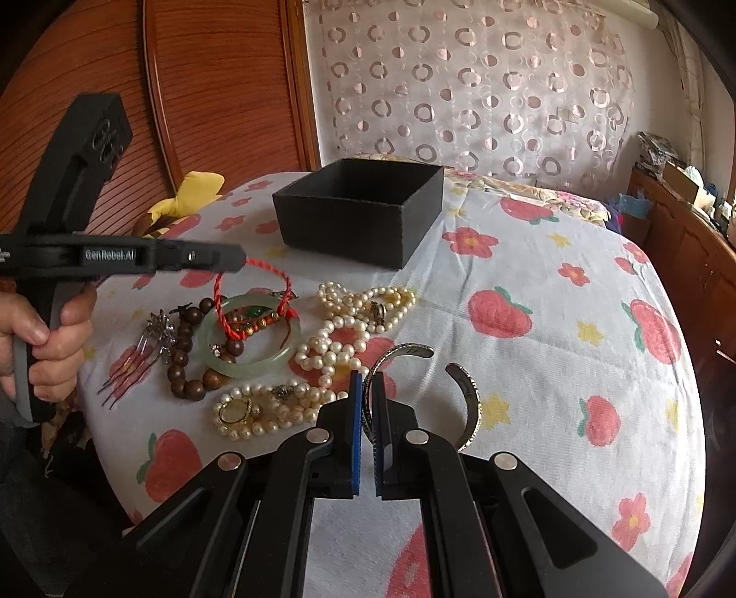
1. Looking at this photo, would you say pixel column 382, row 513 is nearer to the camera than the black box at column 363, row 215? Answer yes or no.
Yes.
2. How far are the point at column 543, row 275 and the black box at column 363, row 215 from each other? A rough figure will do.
About 165 mm.
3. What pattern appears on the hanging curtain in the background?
Rings and circles
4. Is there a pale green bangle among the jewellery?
Yes, a pale green bangle lies among the jewellery.
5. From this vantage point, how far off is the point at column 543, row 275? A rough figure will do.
About 215 mm.
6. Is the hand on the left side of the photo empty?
No, it is holding a device.
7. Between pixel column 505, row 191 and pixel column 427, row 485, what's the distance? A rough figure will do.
About 1276 mm.
